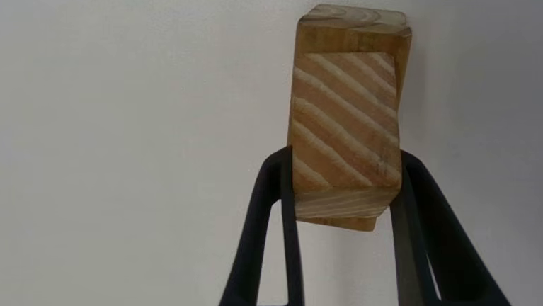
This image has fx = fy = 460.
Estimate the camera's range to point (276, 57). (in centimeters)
Close to 16.8 centimeters.
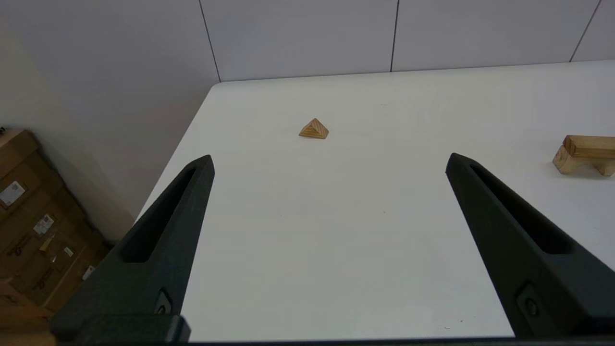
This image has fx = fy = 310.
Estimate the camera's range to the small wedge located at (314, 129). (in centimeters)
Close to 52.3 centimeters.
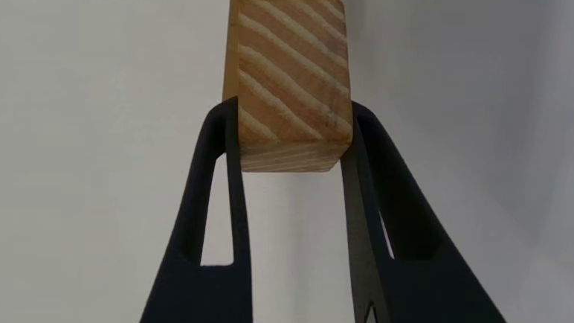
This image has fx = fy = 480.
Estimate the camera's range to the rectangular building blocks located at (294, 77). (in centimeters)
Close to 11.0 centimeters.
